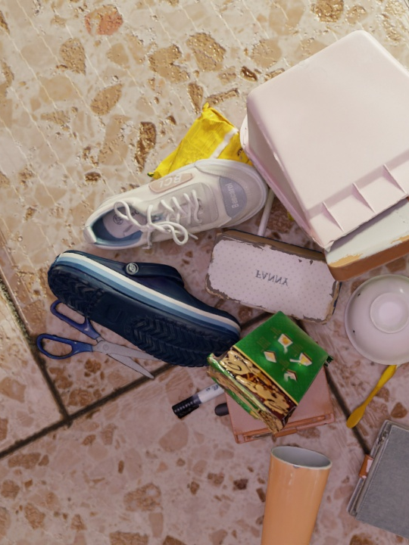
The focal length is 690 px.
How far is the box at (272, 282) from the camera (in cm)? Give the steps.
Opposite edges: (210, 259), (338, 293)
True span across the view ≈ 16.9 cm
Apparent span = sqrt((338 - 210)^2 + (293 - 259)^2) = 132 px
Distance = focal length * true span / apparent span = 690 * 16.9 / 132 = 88.3 cm
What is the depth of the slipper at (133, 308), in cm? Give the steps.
Opposite edges: (61, 253), (228, 349)
True span across the view ≈ 24.7 cm
Apparent span = sqrt((228 - 61)^2 + (349 - 253)^2) = 193 px
Distance = focal length * true span / apparent span = 690 * 24.7 / 193 = 88.3 cm
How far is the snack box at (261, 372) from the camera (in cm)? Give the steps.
Opposite edges: (209, 354), (286, 425)
True span across the view ≈ 12.3 cm
Apparent span = sqrt((286 - 209)^2 + (425 - 354)^2) = 105 px
Distance = focal length * true span / apparent span = 690 * 12.3 / 105 = 80.8 cm
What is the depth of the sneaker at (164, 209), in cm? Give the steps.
Opposite edges: (86, 237), (260, 176)
True span across the view ≈ 22.8 cm
Apparent span = sqrt((260 - 86)^2 + (237 - 176)^2) = 184 px
Distance = focal length * true span / apparent span = 690 * 22.8 / 184 = 85.5 cm
